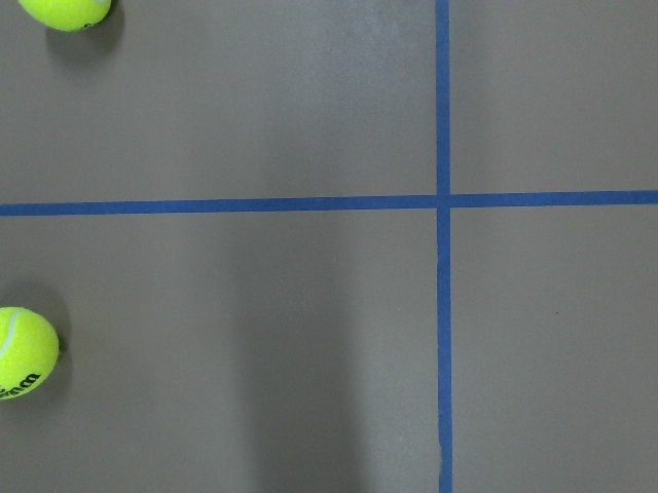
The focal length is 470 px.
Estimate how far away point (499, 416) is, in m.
0.358
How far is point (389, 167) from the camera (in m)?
0.366
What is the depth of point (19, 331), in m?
0.342
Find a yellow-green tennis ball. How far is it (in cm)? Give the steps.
Position in the image: (28, 339)
Edge pixels: (29, 310), (29, 391)
Size in pixels = 391 − 310 = 81 px
Actual size ≈ 6.0 cm
Depth = focal length × actual size / size in pixels = 470 × 6.0 / 81 = 34.8 cm
